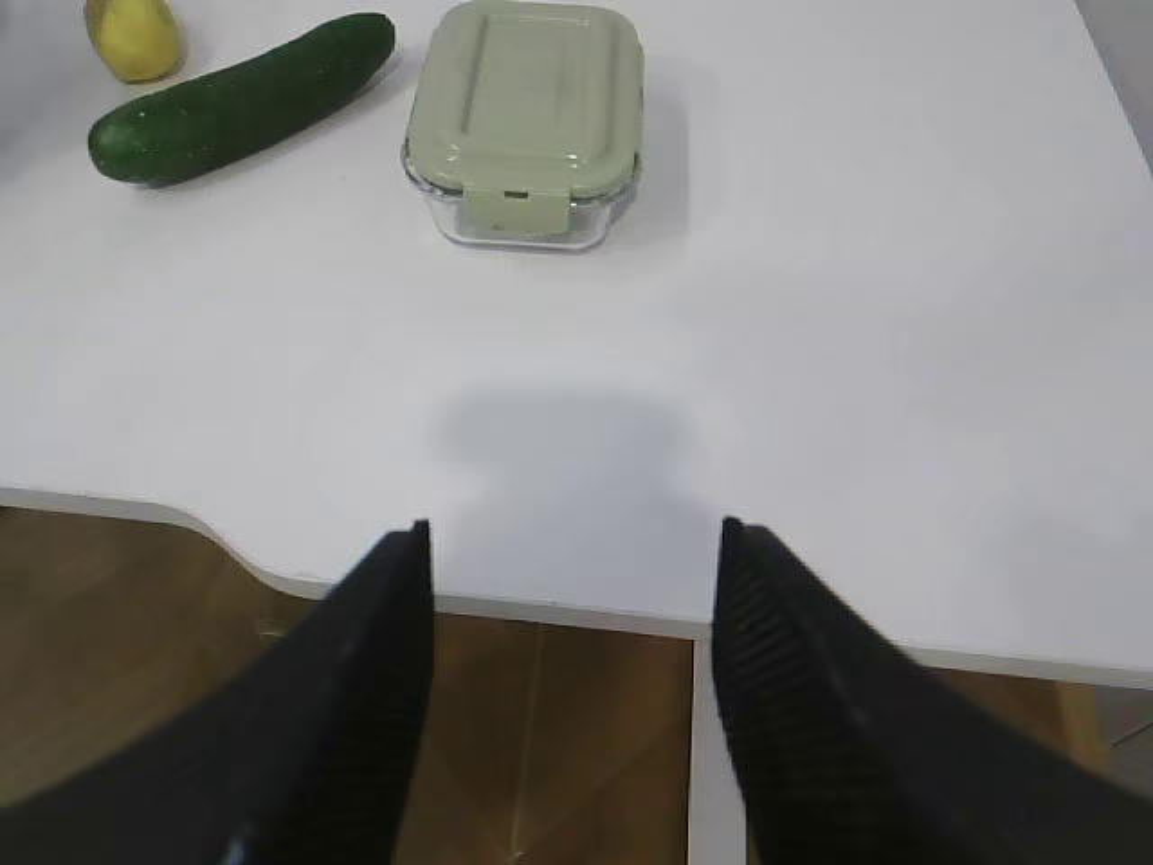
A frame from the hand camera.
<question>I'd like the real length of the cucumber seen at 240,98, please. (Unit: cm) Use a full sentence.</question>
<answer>In real life, the cucumber seen at 240,98 is about 16.7 cm long.</answer>
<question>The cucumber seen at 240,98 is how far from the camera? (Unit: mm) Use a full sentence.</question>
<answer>From where the picture was taken, the cucumber seen at 240,98 is about 435 mm away.</answer>
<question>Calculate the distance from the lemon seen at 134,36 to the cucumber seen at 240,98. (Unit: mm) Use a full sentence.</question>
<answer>The vector from the lemon seen at 134,36 to the cucumber seen at 240,98 has a length of 86 mm.</answer>
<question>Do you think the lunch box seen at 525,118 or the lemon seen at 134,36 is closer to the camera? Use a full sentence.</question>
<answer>Between the lunch box seen at 525,118 and the lemon seen at 134,36, the one closer to the camera is the lunch box.</answer>
